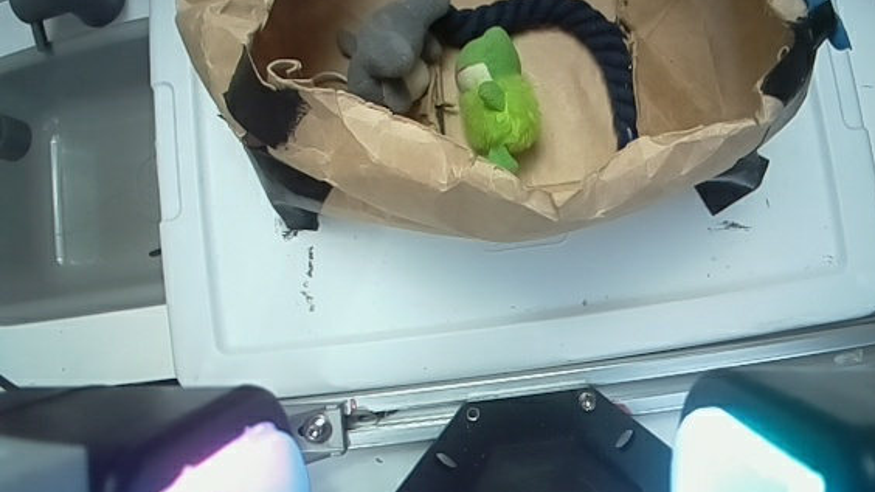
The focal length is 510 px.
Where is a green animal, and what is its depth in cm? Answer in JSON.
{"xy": [501, 117], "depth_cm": 24.9}
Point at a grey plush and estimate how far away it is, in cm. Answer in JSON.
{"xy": [391, 51], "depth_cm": 23.4}
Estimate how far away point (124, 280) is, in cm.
37.2
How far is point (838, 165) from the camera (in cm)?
28.5
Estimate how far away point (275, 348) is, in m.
0.284
